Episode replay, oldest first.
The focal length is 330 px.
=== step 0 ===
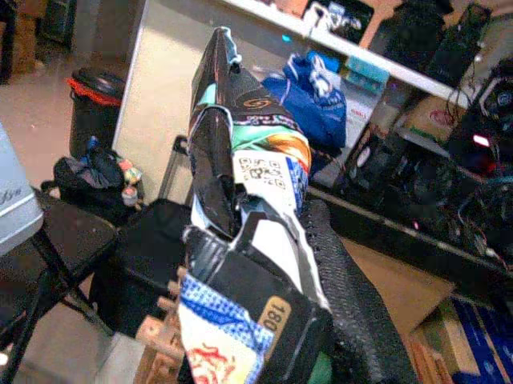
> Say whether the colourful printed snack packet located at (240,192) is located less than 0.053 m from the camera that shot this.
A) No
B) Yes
A) No
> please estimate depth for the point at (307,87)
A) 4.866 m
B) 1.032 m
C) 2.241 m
B) 1.032 m
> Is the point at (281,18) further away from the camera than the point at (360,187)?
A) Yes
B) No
A) Yes
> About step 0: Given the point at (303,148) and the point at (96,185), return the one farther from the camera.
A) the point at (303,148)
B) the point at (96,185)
B) the point at (96,185)
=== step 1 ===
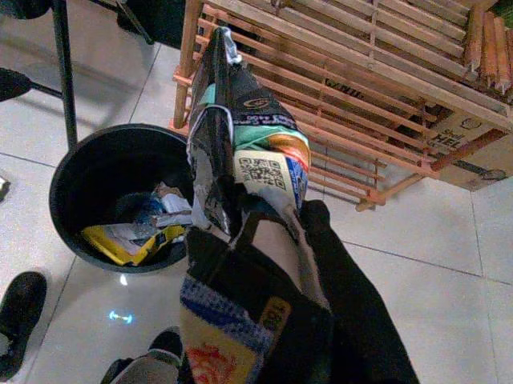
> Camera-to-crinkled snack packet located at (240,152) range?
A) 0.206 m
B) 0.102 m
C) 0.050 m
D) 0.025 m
B) 0.102 m
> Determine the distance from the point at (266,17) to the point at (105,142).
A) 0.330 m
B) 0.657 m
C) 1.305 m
A) 0.330 m
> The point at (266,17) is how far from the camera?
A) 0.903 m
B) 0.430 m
B) 0.430 m
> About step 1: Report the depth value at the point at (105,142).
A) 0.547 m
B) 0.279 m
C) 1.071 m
A) 0.547 m
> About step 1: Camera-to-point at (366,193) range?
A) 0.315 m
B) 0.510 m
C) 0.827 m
C) 0.827 m
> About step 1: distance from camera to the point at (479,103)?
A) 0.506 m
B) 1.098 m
A) 0.506 m
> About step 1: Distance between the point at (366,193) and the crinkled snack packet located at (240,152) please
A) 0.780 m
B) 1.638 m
A) 0.780 m
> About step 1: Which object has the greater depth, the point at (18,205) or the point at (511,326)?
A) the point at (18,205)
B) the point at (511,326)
B) the point at (511,326)
